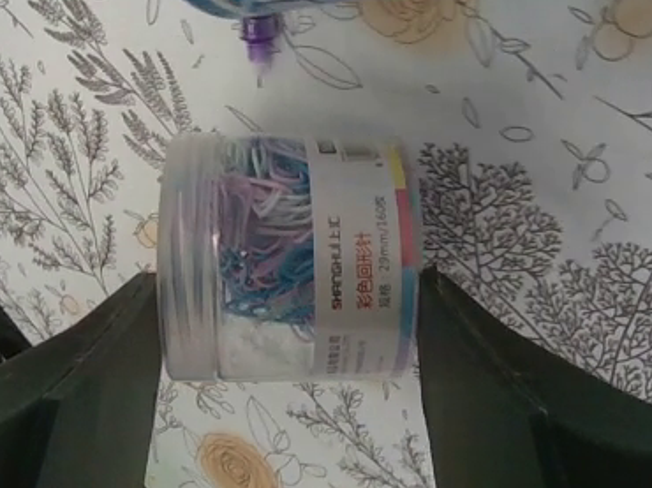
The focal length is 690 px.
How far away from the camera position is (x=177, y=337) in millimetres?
141

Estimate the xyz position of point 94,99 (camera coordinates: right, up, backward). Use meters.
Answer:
(-0.078, 0.049, -0.227)

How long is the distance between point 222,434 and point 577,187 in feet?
0.571

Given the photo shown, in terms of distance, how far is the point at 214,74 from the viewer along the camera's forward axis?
201mm

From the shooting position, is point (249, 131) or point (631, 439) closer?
point (631, 439)

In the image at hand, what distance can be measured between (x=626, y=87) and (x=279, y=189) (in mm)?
80

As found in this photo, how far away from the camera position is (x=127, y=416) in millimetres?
110

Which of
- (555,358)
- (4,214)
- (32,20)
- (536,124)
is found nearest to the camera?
(555,358)

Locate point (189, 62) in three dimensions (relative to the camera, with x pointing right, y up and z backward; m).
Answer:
(-0.041, 0.054, -0.203)

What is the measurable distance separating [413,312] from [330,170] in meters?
0.034

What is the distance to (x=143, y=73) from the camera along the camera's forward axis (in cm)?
21.2

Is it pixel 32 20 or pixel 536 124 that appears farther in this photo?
pixel 32 20

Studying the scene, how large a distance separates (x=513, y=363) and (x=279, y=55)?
0.121 meters

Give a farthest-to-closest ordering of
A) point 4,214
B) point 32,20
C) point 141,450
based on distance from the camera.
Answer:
point 4,214
point 32,20
point 141,450

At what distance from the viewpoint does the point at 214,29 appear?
193 millimetres

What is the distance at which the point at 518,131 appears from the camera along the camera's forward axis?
16.8cm

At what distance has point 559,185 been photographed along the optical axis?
16.9 centimetres

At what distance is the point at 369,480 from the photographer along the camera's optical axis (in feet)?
0.820

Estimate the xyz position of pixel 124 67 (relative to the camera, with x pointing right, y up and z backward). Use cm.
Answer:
(-6.4, 5.6, -21.5)

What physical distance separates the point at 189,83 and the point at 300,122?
0.128 feet

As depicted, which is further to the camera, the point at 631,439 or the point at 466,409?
the point at 466,409

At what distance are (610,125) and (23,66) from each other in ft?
0.629

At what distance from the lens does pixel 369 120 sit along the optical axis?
18.5 cm
